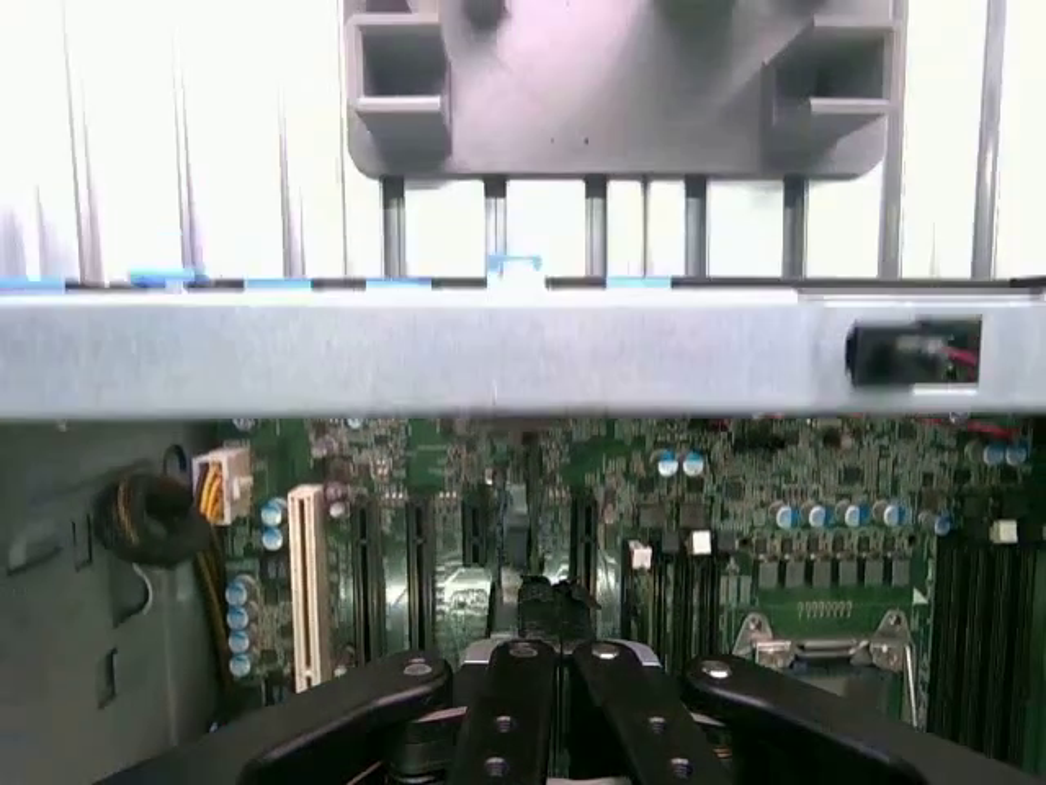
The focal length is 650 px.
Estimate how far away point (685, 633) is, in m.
0.248
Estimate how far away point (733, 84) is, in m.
0.247
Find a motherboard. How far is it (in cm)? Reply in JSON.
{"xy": [772, 540], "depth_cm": 24.7}
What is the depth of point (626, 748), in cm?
7.9
